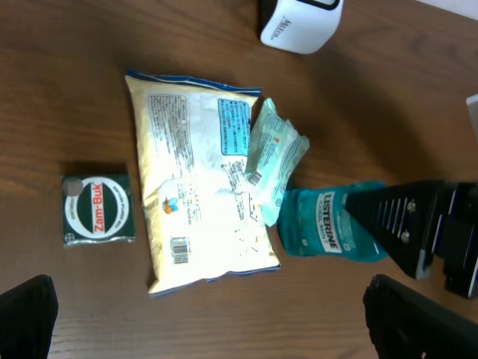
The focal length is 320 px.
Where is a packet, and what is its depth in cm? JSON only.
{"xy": [319, 228], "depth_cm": 31.5}
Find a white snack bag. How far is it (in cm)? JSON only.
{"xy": [203, 219], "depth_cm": 30.6}
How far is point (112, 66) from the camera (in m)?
0.343
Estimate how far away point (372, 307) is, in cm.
9.3
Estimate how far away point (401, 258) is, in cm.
21.6
